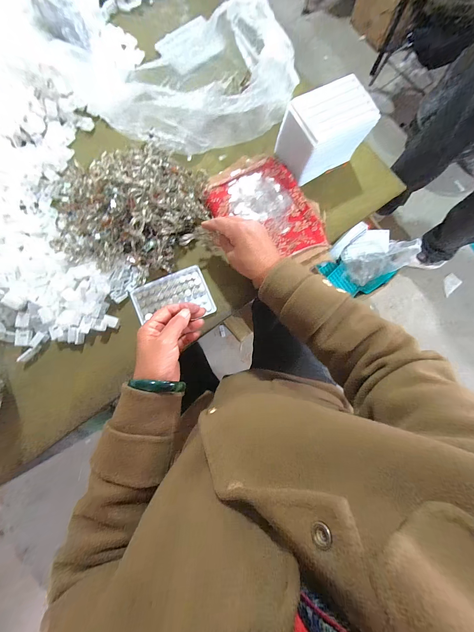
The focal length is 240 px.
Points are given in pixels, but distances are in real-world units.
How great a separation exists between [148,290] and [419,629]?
1.424ft

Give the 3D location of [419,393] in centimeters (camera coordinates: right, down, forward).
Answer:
(17.5, 7.4, 23.1)

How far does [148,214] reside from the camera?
37.1 centimetres

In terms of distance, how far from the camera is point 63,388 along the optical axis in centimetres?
39.7

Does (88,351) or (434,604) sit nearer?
(434,604)

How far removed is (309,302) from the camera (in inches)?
12.34

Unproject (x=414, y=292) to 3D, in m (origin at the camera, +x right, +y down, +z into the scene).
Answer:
(0.876, -0.118, 1.191)

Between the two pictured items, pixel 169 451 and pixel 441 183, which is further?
pixel 441 183

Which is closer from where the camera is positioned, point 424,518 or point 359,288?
point 424,518

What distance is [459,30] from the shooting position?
3.170 feet

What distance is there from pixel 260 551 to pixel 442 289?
1.466 meters

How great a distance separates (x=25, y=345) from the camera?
39.0 centimetres

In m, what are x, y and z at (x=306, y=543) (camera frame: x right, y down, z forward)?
(0.038, 0.124, 0.132)

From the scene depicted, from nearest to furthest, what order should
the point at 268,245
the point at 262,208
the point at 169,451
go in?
the point at 169,451, the point at 268,245, the point at 262,208

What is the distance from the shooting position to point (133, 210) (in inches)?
14.84

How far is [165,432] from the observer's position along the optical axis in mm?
302

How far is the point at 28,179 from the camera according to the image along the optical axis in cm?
43.4

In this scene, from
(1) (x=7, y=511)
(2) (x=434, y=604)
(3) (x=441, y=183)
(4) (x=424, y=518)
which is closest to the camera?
(2) (x=434, y=604)

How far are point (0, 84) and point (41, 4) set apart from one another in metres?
0.165

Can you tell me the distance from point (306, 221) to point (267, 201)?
0.083m

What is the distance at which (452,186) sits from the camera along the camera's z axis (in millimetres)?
1360

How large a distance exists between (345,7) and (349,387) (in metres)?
2.380

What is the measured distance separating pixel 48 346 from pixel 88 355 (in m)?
0.063
